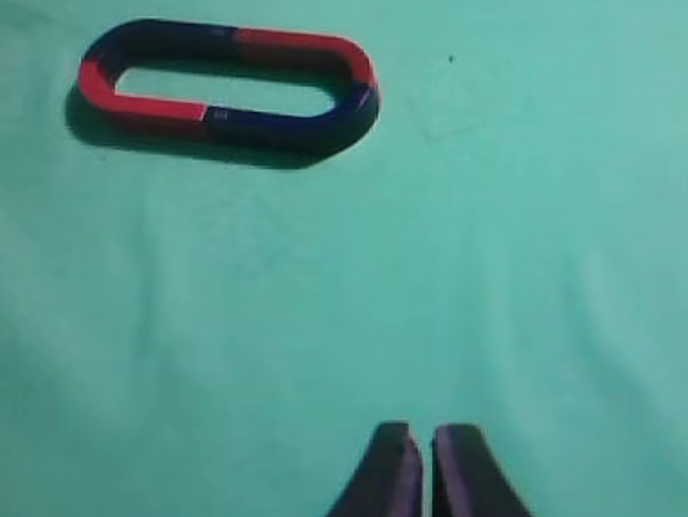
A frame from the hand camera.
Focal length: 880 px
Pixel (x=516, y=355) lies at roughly 38.0 centimeters from the camera.
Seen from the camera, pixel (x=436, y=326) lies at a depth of 39.1 centimeters.
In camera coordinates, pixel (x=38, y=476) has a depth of 38.3 centimeters.
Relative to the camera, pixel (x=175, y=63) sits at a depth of 50.2 centimeters.
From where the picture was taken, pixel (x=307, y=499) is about 36.1 centimeters away.
